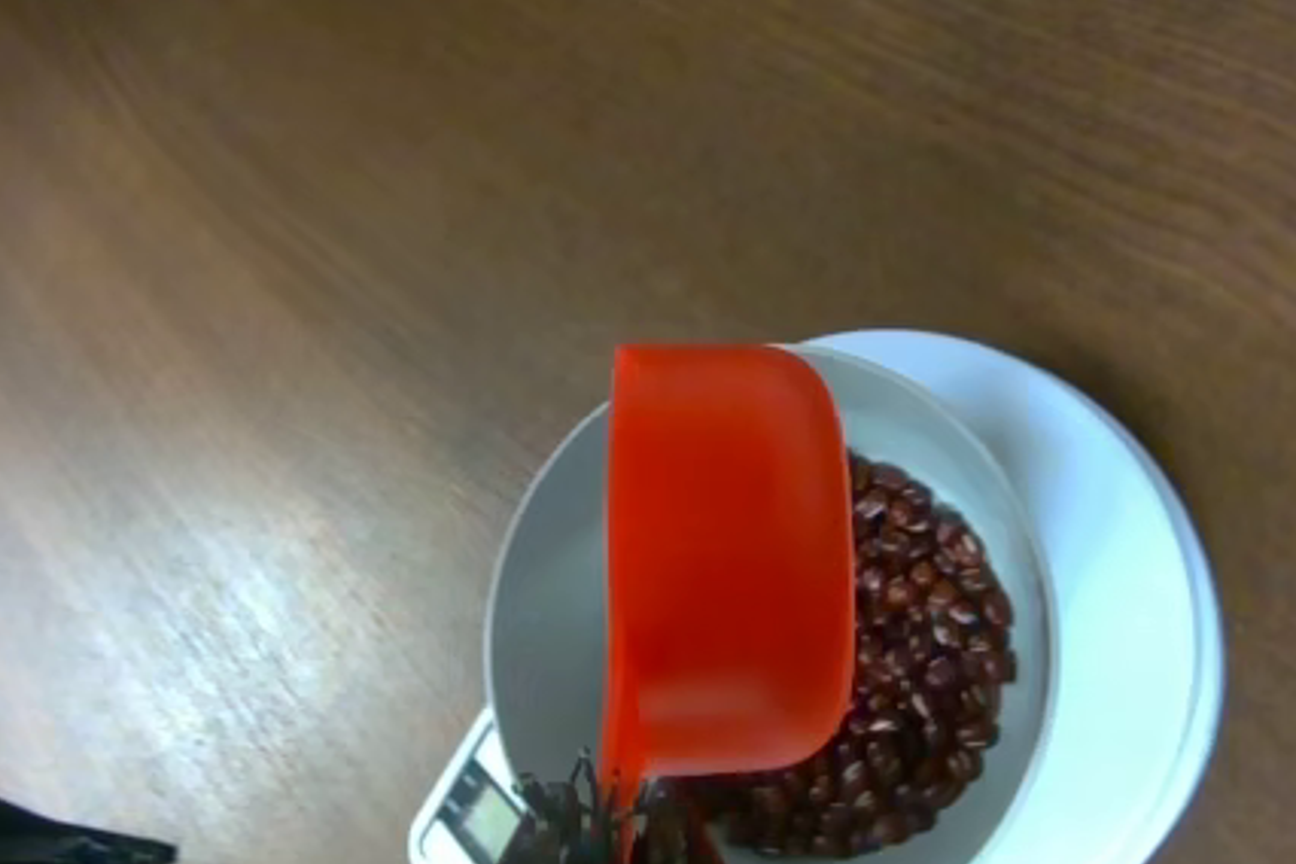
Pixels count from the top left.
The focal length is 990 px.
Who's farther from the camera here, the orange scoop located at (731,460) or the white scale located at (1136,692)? The white scale
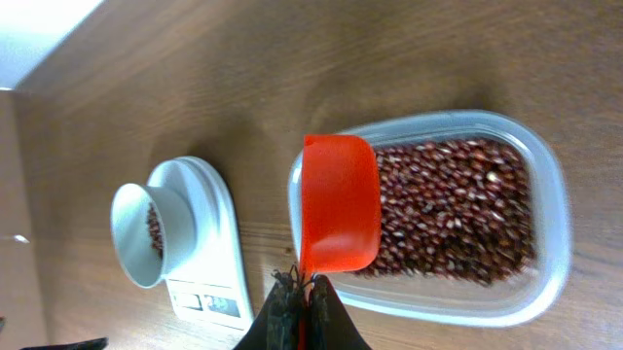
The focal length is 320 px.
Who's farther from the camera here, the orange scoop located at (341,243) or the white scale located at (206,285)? The white scale
